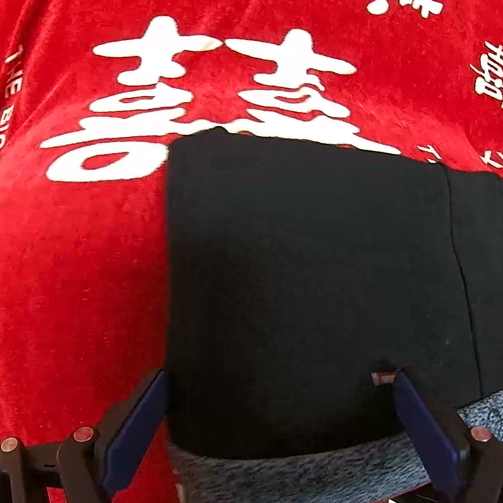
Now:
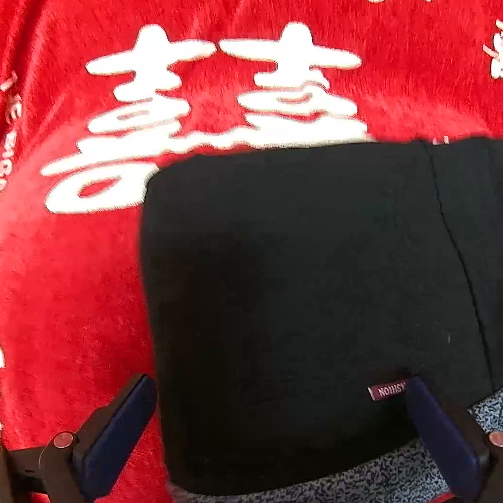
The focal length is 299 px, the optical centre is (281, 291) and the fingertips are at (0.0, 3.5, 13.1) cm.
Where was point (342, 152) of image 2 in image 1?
[357, 157]
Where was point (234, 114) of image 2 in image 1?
[237, 106]
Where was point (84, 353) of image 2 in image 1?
[81, 317]
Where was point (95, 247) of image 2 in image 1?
[98, 215]
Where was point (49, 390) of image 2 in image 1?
[41, 355]
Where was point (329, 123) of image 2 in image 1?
[325, 123]
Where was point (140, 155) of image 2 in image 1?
[145, 134]
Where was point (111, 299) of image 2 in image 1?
[112, 264]
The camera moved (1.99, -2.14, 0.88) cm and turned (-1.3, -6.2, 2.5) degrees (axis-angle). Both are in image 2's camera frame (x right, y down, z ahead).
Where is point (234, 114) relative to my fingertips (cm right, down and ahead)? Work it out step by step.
Match in image 1: (237, 106)
Lens distortion: too large to triangulate
Estimated depth ≈ 26.0 cm
Right of the camera ≈ -4.7 cm
Down from the camera ≈ -17.8 cm
Offset = (right, down, depth) - fingertips = (-4.7, -17.8, 26.0) - (0.0, 3.5, 13.1) = (-4.7, -21.3, 12.9) cm
Would closing now pinch that exact spot? no
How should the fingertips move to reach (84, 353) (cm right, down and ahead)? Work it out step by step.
Match in image 1: (81, 317)
Lens distortion: too large to triangulate
Estimated depth ≈ 15.0 cm
Right of the camera ≈ -12.0 cm
Down from the camera ≈ 3.7 cm
Offset = (right, down, depth) - fingertips = (-12.0, 3.7, 15.0) - (0.0, 3.5, 13.1) = (-12.0, 0.2, 1.9) cm
Would closing now pinch that exact spot? no
